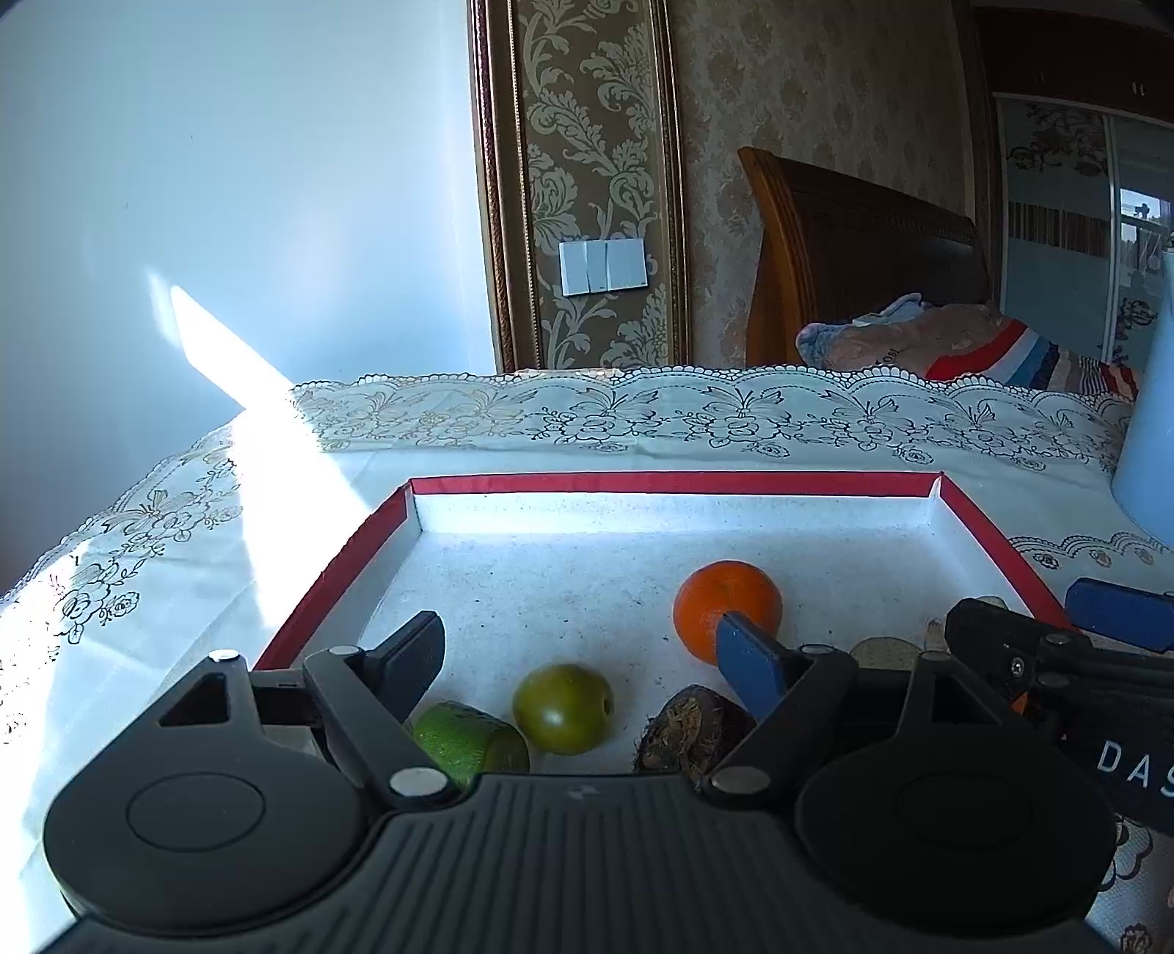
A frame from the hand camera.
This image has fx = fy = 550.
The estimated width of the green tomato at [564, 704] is 3 cm.
